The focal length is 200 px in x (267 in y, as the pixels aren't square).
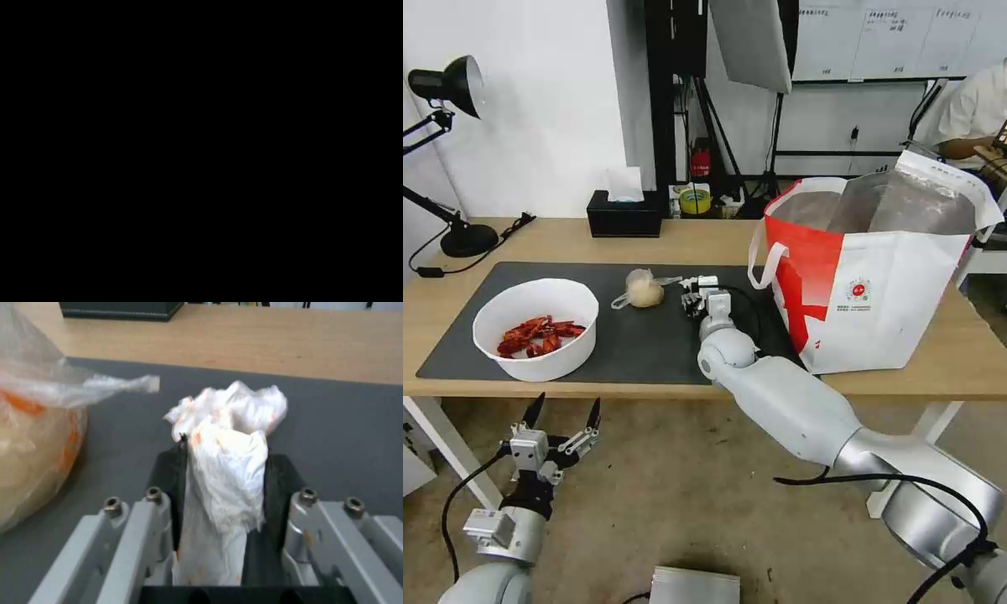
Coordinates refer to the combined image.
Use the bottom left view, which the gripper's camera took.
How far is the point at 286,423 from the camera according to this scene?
146 mm

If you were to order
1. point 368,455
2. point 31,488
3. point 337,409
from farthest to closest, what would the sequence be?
point 337,409 > point 368,455 > point 31,488

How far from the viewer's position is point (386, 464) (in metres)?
0.119

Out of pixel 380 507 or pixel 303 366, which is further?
pixel 303 366

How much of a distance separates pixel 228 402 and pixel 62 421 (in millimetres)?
94

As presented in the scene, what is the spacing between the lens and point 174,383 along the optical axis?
185mm

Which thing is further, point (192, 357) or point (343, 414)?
point (192, 357)

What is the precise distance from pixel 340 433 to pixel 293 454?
4.1 cm

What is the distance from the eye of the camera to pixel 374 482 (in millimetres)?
111

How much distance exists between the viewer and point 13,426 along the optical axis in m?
0.089

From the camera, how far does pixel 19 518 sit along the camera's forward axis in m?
0.097

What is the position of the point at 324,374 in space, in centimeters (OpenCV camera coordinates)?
(12.1, -5.7, 19.9)

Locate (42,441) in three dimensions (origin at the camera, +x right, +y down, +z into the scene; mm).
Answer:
(-77, -4, 99)

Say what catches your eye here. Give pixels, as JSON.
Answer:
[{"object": "crumpled white tissue", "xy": [226, 440]}]

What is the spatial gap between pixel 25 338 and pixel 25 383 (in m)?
0.030

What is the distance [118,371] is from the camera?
206 millimetres

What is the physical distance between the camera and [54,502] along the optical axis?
10.8cm

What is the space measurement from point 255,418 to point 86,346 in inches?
9.46
